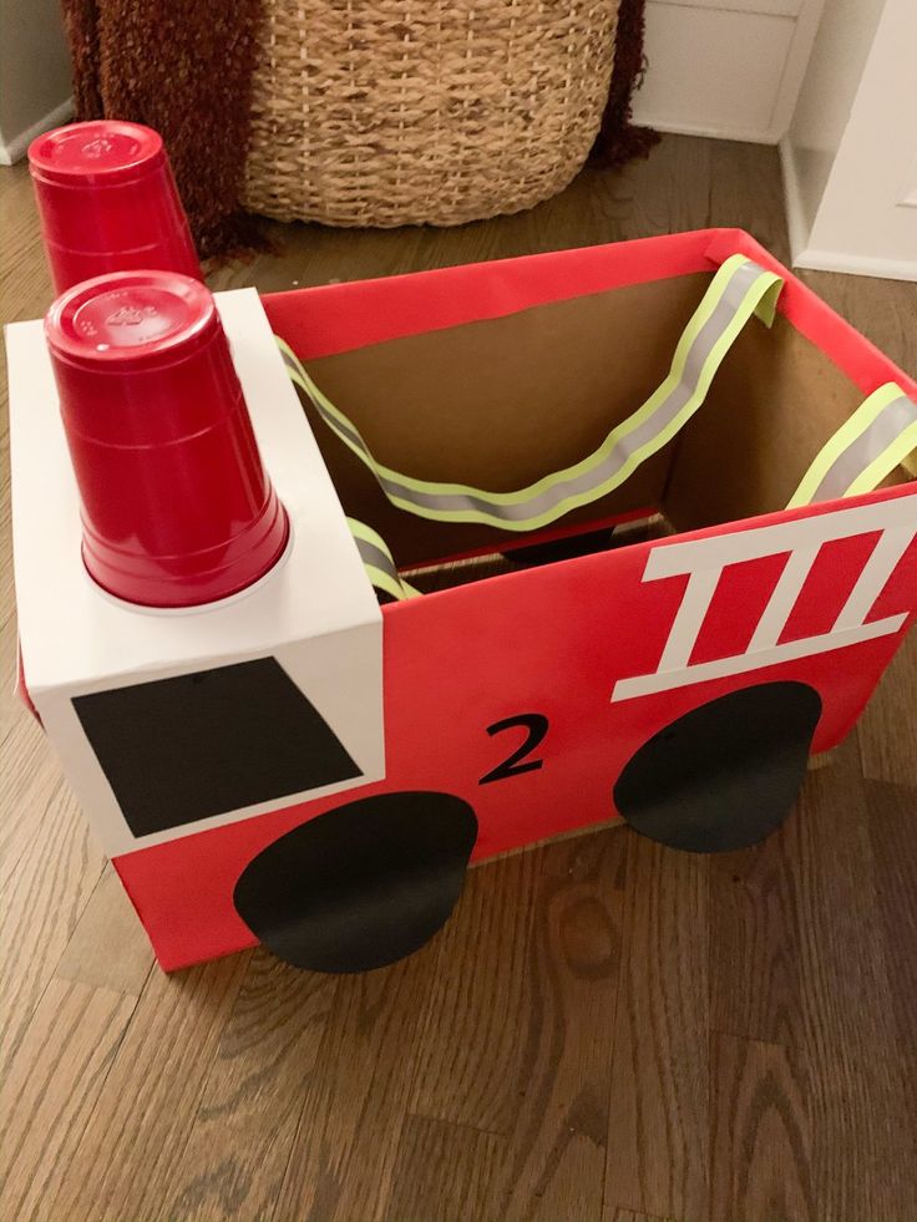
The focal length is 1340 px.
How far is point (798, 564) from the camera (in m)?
0.55
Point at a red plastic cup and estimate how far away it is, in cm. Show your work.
Position in the image: (160, 441)
Endpoints: (115, 274), (204, 601)
Apparent size = √((204 - 115)² + (601 - 274)²) = 339 px
True size ≈ 11.2 cm
Distance from the camera = focal length · true size / apparent size = 1340 · 11.2 / 339 = 44.3 cm
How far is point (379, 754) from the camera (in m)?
0.54
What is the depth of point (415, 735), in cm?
53.8
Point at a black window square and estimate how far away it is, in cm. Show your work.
Position in the image: (211, 743)
Endpoints: (94, 750), (335, 738)
Apparent size = √((335 - 94)² + (750 - 738)²) = 241 px
True size ≈ 8.9 cm
Distance from the camera = focal length · true size / apparent size = 1340 · 8.9 / 241 = 49.5 cm
